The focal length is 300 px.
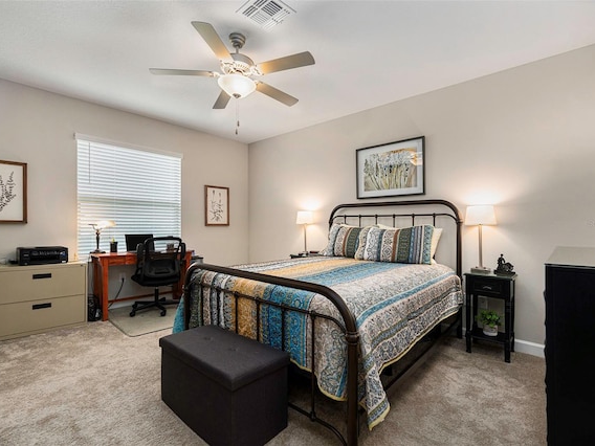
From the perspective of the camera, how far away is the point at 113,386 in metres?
2.12

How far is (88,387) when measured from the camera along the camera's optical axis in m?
2.10

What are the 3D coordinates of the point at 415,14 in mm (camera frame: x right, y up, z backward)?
(861, 1534, -2201)

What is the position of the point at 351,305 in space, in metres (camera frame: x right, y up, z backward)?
(0.29, -0.44, -1.61)

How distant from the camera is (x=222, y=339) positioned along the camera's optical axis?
6.00 ft

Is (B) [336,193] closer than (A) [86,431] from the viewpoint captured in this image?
No

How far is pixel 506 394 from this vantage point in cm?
211

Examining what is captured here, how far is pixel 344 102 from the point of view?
3770 mm

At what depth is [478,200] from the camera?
3184mm

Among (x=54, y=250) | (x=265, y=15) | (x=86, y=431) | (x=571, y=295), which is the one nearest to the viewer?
(x=571, y=295)

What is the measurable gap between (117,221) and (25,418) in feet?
9.21

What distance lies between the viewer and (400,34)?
242 centimetres

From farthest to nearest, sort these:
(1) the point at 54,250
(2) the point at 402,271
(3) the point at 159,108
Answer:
(3) the point at 159,108 → (1) the point at 54,250 → (2) the point at 402,271

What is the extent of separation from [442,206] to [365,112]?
1.63 meters

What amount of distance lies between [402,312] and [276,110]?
314 cm

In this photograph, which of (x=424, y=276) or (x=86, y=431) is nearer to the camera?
(x=86, y=431)

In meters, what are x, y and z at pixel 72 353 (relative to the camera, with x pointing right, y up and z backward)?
(-2.05, -1.19, -2.65)

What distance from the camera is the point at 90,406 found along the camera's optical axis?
6.18ft

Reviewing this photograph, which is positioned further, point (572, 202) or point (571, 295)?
point (572, 202)

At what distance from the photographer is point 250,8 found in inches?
82.3

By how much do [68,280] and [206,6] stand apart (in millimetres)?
3135

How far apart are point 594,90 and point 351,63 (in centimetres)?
208

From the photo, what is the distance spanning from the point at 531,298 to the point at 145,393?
3.43m
